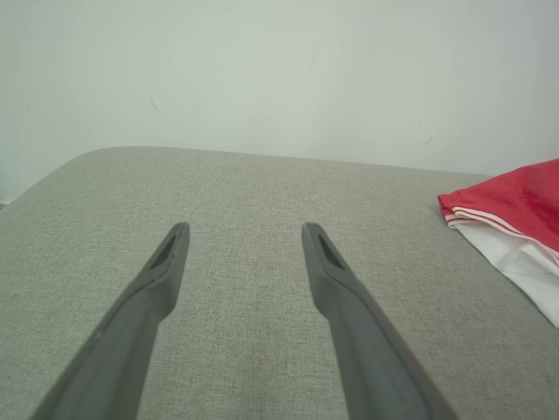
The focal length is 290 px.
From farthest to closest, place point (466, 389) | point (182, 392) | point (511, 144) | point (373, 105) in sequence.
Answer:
point (511, 144), point (373, 105), point (466, 389), point (182, 392)

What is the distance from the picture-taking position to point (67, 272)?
0.673ft

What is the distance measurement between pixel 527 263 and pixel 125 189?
0.400 meters

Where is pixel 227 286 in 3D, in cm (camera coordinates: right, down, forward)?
(-3.9, 5.7, 21.1)

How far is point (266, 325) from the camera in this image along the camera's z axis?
0.630ft

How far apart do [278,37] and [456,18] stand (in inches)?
11.67

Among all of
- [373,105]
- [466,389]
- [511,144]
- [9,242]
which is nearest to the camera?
[466,389]

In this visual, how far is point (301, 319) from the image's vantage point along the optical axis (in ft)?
0.650

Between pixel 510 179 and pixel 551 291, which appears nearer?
pixel 551 291

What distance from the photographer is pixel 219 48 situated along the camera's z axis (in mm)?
487

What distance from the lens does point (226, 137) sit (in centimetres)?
57.5

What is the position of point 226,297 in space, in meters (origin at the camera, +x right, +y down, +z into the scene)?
(-0.038, 0.063, 0.204)

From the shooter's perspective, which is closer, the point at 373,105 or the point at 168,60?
the point at 168,60

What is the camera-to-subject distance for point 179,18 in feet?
1.500

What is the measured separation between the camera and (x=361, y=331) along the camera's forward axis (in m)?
0.068

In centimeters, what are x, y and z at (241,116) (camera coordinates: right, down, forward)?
(-7.5, -18.5, 55.4)

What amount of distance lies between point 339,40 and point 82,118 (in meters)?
0.524

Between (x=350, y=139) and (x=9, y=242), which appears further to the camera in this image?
(x=350, y=139)

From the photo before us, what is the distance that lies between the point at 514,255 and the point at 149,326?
0.322 meters

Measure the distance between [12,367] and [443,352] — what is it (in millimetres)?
269

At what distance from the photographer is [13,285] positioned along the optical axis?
0.190 m

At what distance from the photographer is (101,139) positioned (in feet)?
1.839

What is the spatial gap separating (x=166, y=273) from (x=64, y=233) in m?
0.231
